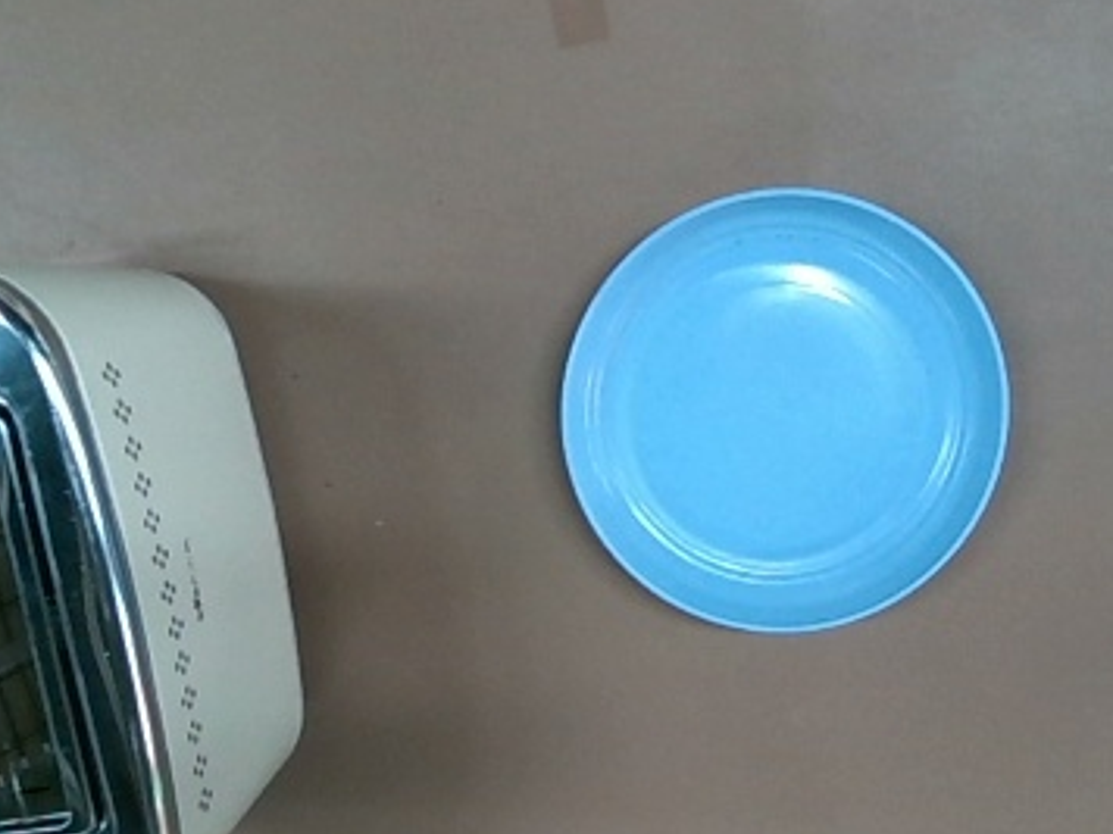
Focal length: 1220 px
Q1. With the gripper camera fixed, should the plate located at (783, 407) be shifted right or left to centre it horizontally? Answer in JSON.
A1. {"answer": "left"}

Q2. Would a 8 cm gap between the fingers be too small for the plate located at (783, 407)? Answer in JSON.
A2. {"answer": true}

